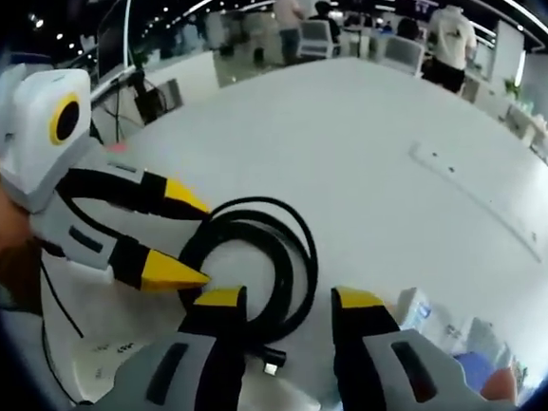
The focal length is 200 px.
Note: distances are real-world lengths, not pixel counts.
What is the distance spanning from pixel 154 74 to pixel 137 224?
5.414ft

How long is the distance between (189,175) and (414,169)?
0.271 meters

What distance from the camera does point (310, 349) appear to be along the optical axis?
0.105 meters

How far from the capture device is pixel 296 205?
0.182m

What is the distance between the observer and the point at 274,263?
14.1 centimetres

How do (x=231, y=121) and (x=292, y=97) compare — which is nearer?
(x=231, y=121)

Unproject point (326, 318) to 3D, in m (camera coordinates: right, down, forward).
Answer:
(0.034, 0.077, 0.118)

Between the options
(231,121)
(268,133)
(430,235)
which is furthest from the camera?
(231,121)

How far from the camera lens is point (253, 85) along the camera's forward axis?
0.420 metres

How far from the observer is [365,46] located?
2253 millimetres

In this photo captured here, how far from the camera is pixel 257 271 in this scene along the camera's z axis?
0.475 ft

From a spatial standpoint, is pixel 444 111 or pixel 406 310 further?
pixel 444 111

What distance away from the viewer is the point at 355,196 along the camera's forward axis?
0.592ft

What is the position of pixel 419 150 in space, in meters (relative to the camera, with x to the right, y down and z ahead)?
(0.199, -0.075, 0.217)

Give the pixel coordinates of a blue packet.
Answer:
[477, 365]

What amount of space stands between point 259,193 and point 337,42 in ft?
9.124

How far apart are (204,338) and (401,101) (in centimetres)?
48.8

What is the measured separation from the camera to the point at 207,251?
0.512ft
